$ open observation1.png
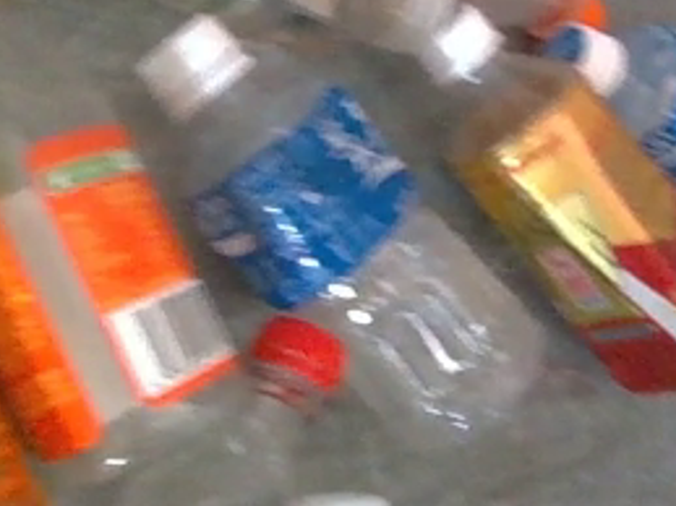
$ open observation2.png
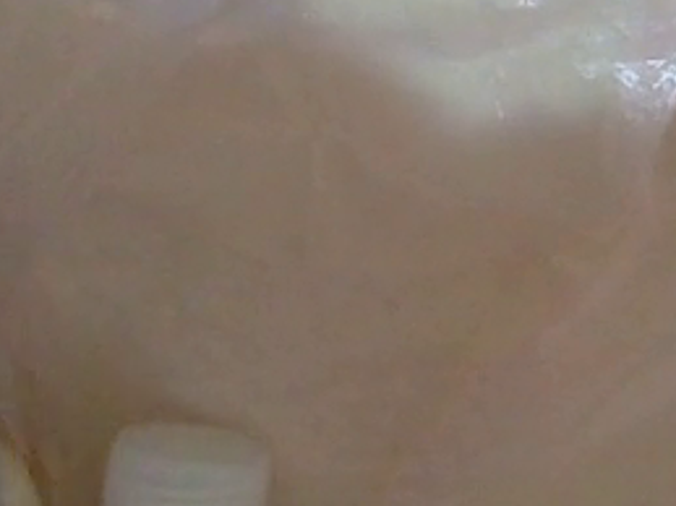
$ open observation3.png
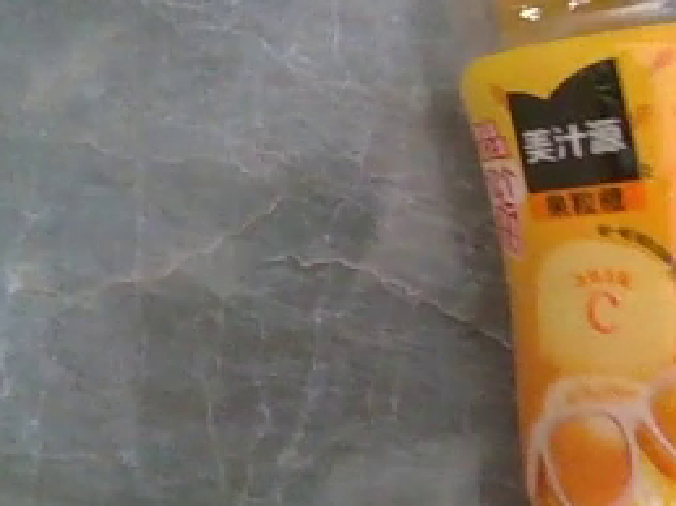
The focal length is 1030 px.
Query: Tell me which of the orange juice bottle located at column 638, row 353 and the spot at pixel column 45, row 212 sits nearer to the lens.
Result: the orange juice bottle located at column 638, row 353
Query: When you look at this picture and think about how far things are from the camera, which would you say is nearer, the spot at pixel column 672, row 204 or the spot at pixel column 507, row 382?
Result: the spot at pixel column 672, row 204
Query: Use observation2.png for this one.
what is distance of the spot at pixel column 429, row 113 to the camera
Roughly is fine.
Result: 11 centimeters
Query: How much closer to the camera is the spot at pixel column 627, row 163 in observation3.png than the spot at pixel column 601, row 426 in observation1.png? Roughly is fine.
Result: 28 centimeters
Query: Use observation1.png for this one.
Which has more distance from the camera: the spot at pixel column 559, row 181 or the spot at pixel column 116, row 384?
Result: the spot at pixel column 559, row 181
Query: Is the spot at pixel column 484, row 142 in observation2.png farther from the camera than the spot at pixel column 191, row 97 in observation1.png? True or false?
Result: false
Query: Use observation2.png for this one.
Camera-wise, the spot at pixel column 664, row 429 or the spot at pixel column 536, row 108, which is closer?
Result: the spot at pixel column 536, row 108
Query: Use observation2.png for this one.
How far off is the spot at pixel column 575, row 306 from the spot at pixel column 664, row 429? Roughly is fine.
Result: 2 centimeters
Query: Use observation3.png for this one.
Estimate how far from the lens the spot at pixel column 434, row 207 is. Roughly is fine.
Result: 23 centimeters
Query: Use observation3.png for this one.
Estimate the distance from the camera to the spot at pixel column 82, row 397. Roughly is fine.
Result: 23 centimeters
